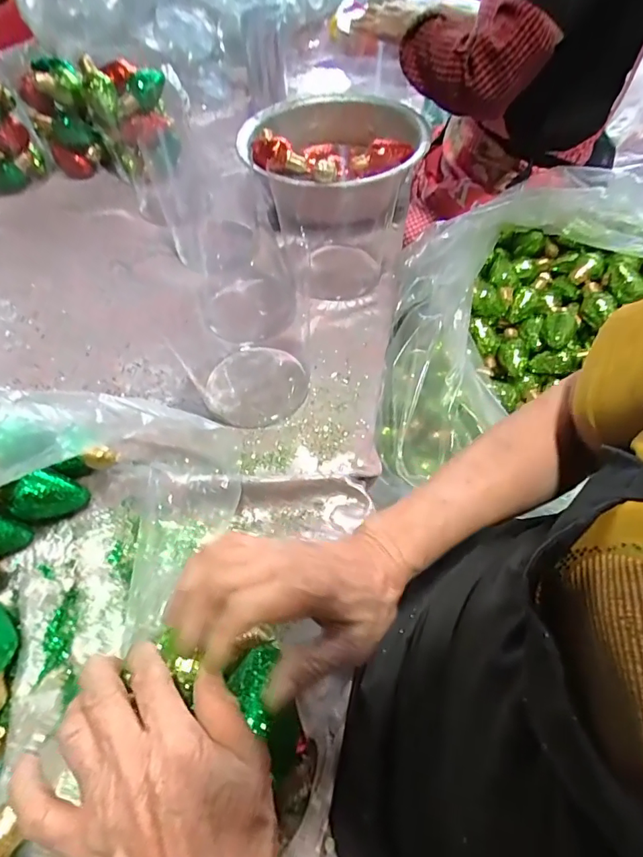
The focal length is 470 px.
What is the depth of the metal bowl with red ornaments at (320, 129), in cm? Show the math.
Edges: (236, 141), (430, 141)
Physical size ≈ 30.6 cm
Apparent size = 430 - 236 = 194 px
Distance from the camera = focal length · physical size / apparent size = 470 · 30.6 / 194 = 74.1 cm
